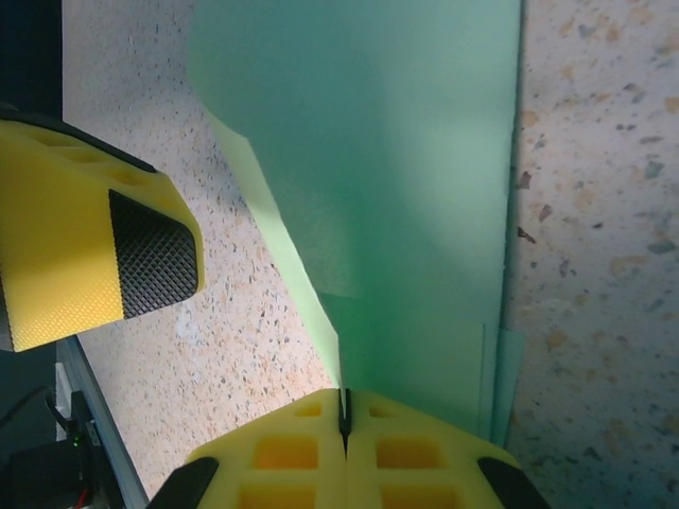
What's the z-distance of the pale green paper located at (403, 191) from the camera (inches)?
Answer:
The distance from the camera to the pale green paper located at (403, 191) is 3.9 inches.
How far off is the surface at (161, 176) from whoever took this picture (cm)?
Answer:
Looking through the camera, the surface at (161, 176) is about 10.7 centimetres away.
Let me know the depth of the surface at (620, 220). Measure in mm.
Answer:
Relative to the camera, the surface at (620, 220) sits at a depth of 65 millimetres.
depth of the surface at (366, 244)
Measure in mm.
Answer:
The camera sees the surface at (366, 244) at a depth of 108 millimetres.
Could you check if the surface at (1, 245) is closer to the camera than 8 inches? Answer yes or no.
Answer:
Yes.
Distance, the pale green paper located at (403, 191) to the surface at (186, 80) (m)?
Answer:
Between the pale green paper located at (403, 191) and the surface at (186, 80), the distance is 0.157 metres.
